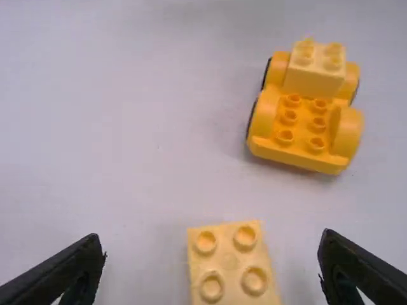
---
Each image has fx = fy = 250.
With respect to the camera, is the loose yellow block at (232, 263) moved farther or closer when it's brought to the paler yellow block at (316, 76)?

farther

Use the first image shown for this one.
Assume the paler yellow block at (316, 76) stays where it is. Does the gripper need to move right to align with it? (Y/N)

Y

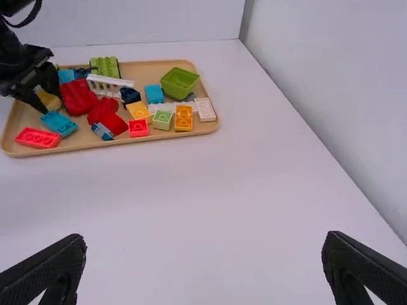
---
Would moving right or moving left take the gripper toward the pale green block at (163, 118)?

left

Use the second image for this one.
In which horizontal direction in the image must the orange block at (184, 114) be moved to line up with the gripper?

right

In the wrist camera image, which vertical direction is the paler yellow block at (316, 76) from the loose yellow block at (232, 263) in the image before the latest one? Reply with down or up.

up

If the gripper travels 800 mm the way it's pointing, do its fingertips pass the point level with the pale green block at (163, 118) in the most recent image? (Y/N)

Y

